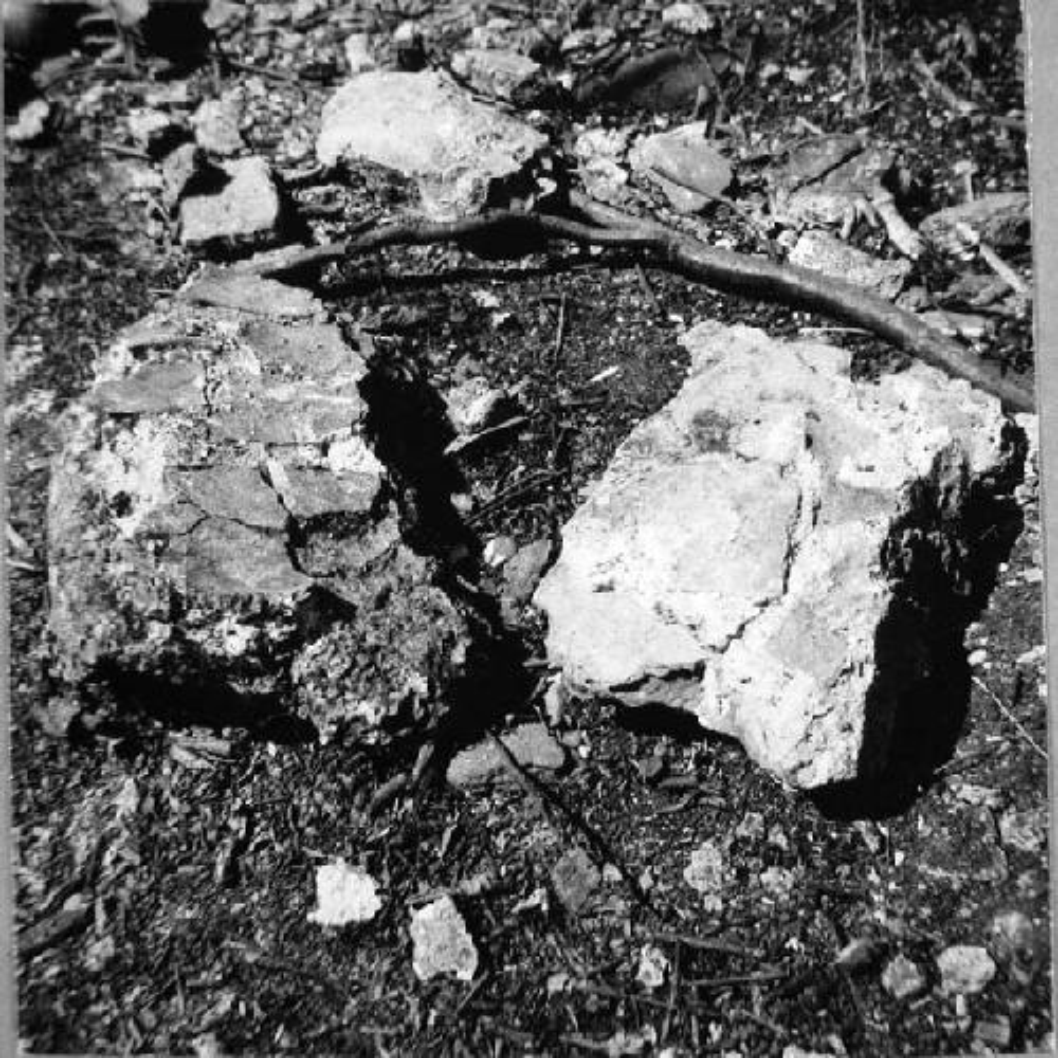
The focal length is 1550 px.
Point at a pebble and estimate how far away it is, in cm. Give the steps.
Pixel: (441, 942)
Edge pixels: (428, 904), (462, 980)
Span in the image = sqrt((462 - 428)**2 + (980 - 904)**2) = 83 px
True span ~ 3.6 cm
Depth = focal length * true span / span in the image = 1550 * 3.6 / 83 = 67.2 cm
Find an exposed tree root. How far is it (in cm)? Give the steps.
Pixel: (690, 265)
Edge pixels: (265, 265), (1033, 398)
Span in the image = sqrt((1033 - 265)**2 + (398 - 265)**2) = 779 px
True span ~ 39.0 cm
Depth = focal length * true span / span in the image = 1550 * 39.0 / 779 = 77.6 cm
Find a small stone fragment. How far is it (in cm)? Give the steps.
Pixel: (494, 760)
Edge pixels: (447, 773), (559, 743)
Span in the image = sqrt((559 - 447)**2 + (773 - 743)**2) = 116 px
True span ~ 5.2 cm
Depth = focal length * true span / span in the image = 1550 * 5.2 / 116 = 69.5 cm
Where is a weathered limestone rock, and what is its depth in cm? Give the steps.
Pixel: (781, 549)
Edge pixels: (599, 692), (984, 396)
Span in the image = sqrt((984 - 599)**2 + (692 - 396)**2) = 486 px
True span ~ 21.8 cm
Depth = focal length * true span / span in the image = 1550 * 21.8 / 486 = 69.5 cm
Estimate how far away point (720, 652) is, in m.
0.68
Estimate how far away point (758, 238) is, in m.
0.78
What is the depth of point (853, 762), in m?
0.66
